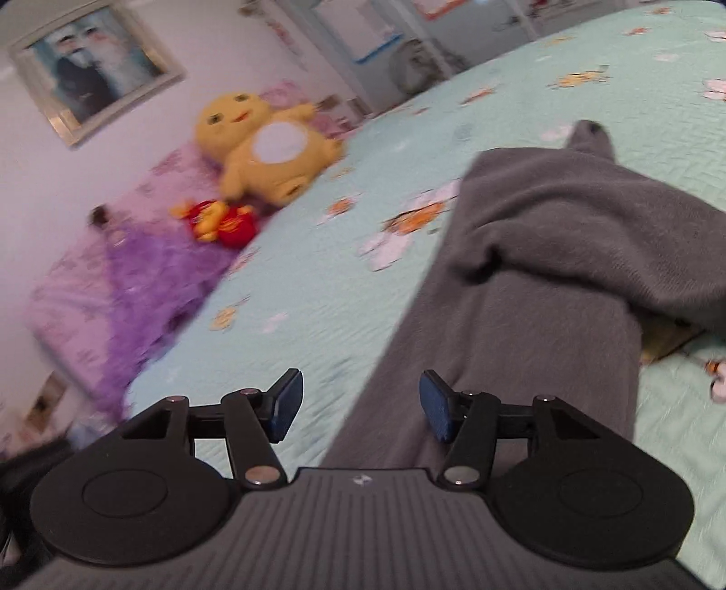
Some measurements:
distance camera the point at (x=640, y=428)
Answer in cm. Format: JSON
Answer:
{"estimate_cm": 12.1}
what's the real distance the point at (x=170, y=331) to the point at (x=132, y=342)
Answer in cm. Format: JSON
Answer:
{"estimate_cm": 15.6}
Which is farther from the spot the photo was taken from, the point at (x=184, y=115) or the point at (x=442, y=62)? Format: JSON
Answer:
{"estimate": "point at (x=442, y=62)"}
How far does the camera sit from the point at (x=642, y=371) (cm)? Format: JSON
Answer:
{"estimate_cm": 14.0}
